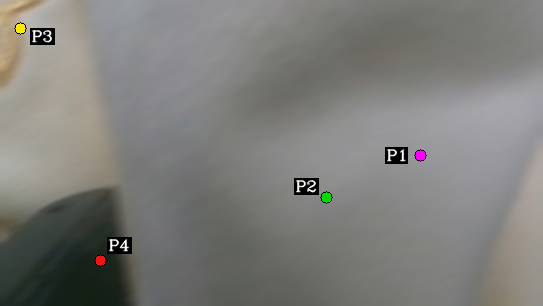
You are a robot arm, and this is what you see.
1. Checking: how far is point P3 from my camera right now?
Its depth is about 3.5 in.
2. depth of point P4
Close to 3.0 in.
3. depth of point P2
Looks like 1.8 in.
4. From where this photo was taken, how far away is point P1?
The camera is 1.9 in from point P1.
